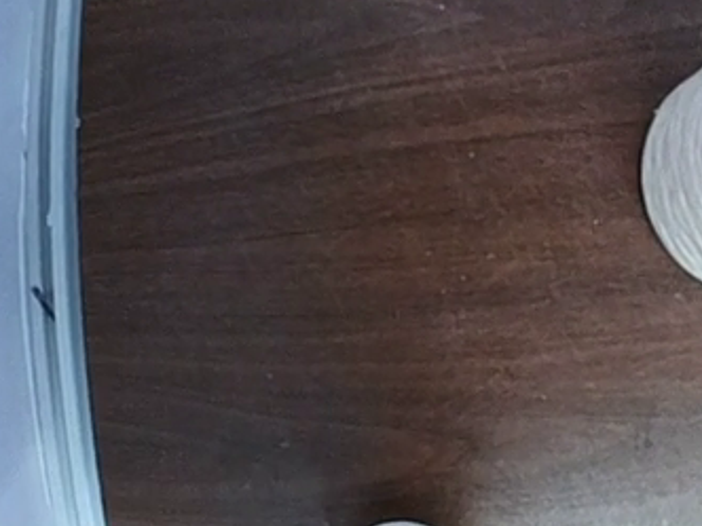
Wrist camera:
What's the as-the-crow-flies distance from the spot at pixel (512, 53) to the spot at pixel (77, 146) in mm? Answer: 213 mm.
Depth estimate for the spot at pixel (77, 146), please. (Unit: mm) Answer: 334 mm.
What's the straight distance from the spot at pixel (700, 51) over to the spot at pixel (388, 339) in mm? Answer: 190 mm.
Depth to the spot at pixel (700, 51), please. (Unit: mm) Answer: 280 mm.
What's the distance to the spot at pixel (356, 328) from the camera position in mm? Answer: 308 mm.
